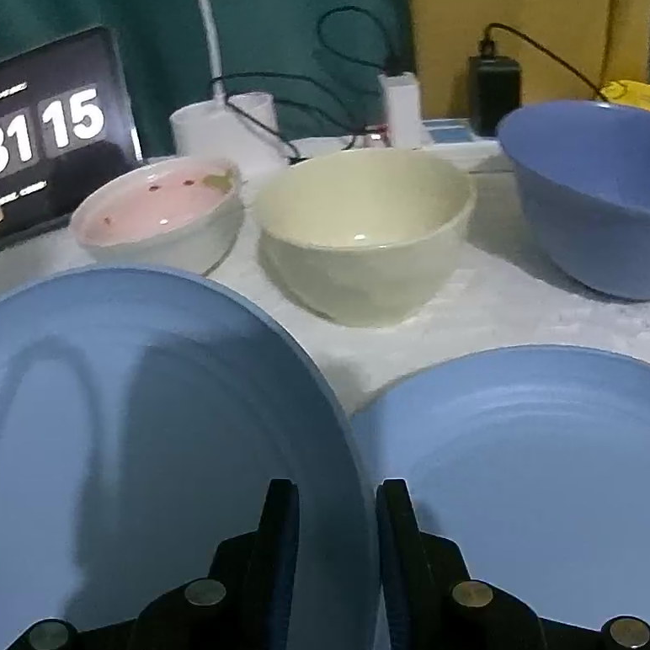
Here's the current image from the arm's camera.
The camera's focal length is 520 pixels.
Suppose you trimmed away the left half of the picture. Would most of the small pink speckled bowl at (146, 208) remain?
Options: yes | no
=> no
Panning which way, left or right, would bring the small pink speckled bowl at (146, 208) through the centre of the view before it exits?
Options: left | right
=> left
